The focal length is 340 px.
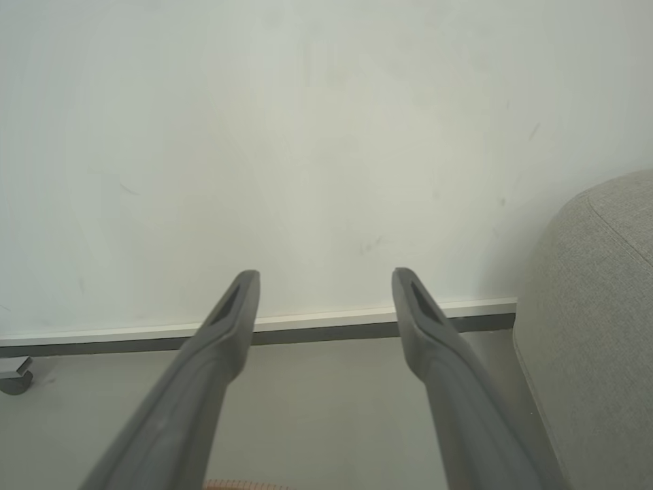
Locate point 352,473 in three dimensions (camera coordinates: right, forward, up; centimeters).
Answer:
(3.4, 43.7, -30.5)

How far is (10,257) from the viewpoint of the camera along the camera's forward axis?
60.4 cm

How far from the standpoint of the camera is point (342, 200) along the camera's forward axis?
47.4cm

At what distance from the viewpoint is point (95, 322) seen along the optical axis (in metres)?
0.697

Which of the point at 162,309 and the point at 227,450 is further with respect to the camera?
the point at 162,309

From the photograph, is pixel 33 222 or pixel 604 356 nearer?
pixel 604 356

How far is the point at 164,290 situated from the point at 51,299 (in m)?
0.254

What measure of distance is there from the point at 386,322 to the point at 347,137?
34.7 centimetres

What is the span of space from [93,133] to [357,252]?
0.409 m

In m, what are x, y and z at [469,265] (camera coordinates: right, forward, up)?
(0.225, 0.518, -0.032)

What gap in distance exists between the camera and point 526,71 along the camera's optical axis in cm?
35.5

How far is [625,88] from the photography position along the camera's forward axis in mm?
352

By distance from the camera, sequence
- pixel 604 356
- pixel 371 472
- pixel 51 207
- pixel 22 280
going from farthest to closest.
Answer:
pixel 22 280
pixel 51 207
pixel 371 472
pixel 604 356

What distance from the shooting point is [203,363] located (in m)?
0.074

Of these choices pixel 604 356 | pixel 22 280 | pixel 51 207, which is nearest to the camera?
pixel 604 356

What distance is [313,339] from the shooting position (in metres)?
0.655

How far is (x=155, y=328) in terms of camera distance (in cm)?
68.9

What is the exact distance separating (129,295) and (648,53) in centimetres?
84.3

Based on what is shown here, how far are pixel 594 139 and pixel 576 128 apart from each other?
0.096 feet

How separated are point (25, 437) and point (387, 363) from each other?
0.686 meters

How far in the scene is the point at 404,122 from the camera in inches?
15.85

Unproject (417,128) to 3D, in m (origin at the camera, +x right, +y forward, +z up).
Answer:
(0.111, 0.405, 0.143)
